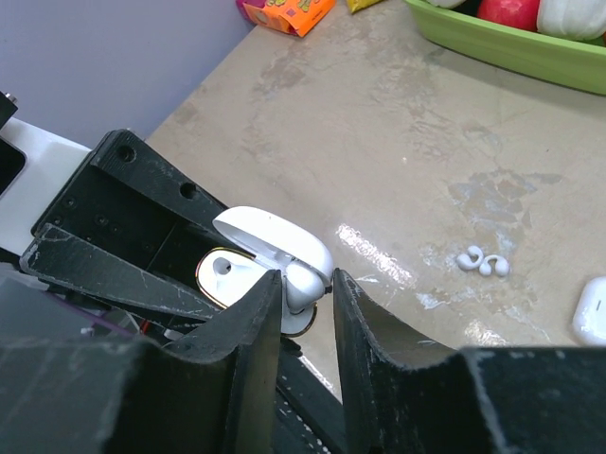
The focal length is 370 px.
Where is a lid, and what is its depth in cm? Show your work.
Position in the image: (258, 231)
Edge pixels: (218, 215), (332, 264)
Size in pixels = sqrt((332 - 218)**2 + (264 - 215)**2) = 124 px
Real size ~ 4.9 cm
Distance from the camera = focal length * real size / size in pixels = 370 * 4.9 / 124 = 14.6 cm
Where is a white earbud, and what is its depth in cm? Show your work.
Position in the image: (470, 260)
Edge pixels: (460, 268), (481, 250)
Size in pixels = sqrt((481 - 460)**2 + (268 - 250)**2) = 28 px
Real size ~ 2.8 cm
Distance from the camera = focal length * real size / size in pixels = 370 * 2.8 / 28 = 37.0 cm
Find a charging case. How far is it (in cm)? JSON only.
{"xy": [276, 243], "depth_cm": 14.1}
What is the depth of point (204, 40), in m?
0.68
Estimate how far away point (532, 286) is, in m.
0.37
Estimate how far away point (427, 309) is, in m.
0.39
